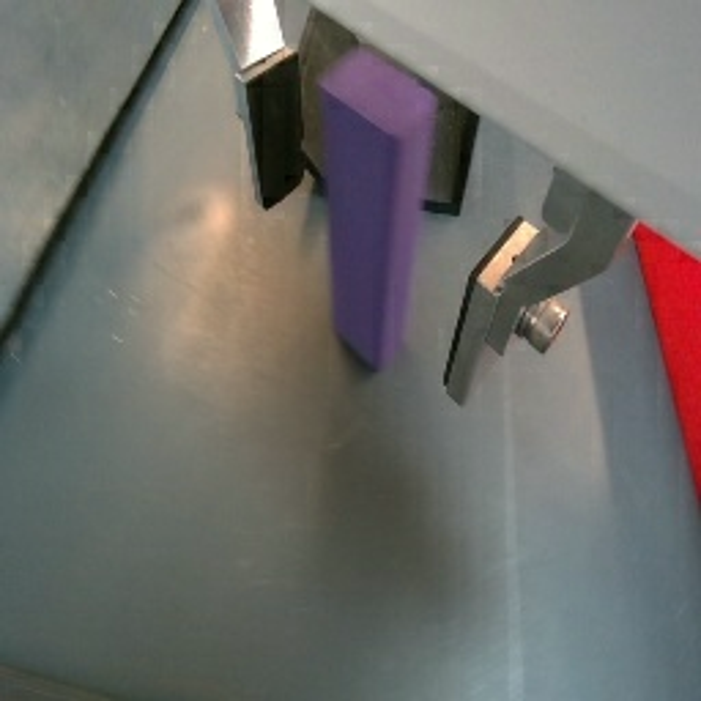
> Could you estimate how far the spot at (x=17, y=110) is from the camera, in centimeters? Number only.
23.7
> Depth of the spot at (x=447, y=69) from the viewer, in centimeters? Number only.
7.3
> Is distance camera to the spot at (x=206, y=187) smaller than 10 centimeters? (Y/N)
N
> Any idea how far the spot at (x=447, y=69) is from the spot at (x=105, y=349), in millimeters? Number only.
201
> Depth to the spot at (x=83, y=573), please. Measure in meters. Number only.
0.170
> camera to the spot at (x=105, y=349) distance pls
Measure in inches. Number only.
8.5
